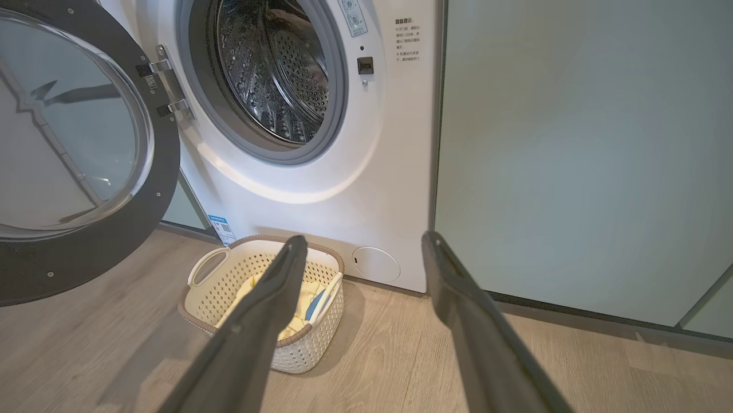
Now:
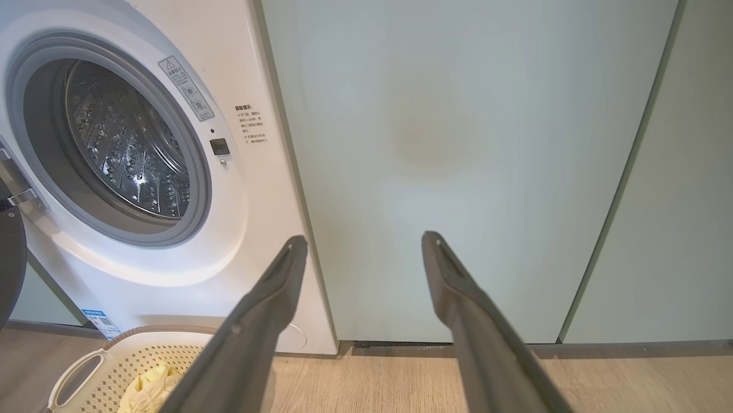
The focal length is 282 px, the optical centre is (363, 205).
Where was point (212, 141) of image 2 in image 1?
[359, 59]
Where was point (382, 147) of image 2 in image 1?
[546, 74]
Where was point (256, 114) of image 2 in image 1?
[415, 29]
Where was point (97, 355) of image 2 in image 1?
[223, 252]
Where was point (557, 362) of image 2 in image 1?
[665, 350]
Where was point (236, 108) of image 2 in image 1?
[396, 21]
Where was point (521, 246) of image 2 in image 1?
[676, 211]
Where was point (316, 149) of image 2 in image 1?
[469, 72]
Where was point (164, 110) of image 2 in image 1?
[319, 24]
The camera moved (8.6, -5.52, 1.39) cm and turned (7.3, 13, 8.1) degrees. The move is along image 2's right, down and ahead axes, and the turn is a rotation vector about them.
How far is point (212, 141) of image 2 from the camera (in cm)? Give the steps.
Same point in image 1: (359, 59)
Lens distortion: small
With the camera's turn undone = (359, 59) rotated by (-7.3, -13, -8.1) degrees = (278, 104)
Parallax in x = 278 - 212 = 66 px
Pixels from centre = 278 - 363 = -85 px
Depth = (focal length * move right - pixels from centre * move ahead) / parallax = (282 * 8.6 - (-85) * 1.39) / 66 = (2425.2 - (-118.15)) / 66 = 2543.35 / 66 = 38.5 cm
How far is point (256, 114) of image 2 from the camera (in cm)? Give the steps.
Same point in image 1: (415, 29)
Lens distortion: small
With the camera's turn undone = (415, 29) rotated by (-7.3, -13, -8.1) degrees = (328, 76)
Parallax in x = 328 - 256 = 72 px
Pixels from centre = 328 - 363 = -35 px
Depth = (focal length * move right - pixels from centre * move ahead) / parallax = (282 * 8.6 - (-35) * 1.39) / 72 = (2425.2 - (-48.65)) / 72 = 2473.85 / 72 = 34.4 cm
